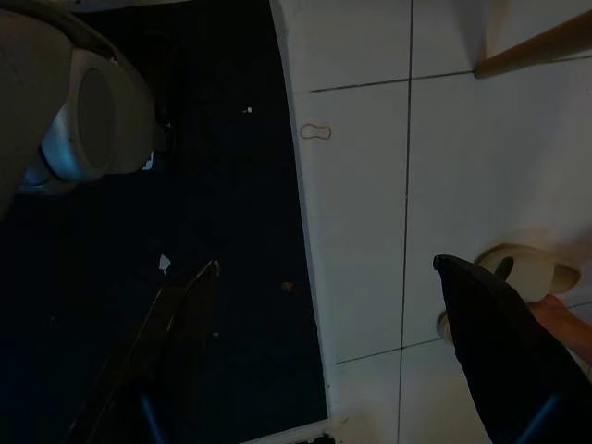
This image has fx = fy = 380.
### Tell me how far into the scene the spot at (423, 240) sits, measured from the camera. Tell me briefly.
Around 30.5 inches.

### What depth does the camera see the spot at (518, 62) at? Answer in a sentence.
The camera is 20.7 inches from the spot at (518, 62).

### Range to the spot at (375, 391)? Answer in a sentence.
The spot at (375, 391) sits about 37.3 inches away.

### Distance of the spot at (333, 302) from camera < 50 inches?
yep

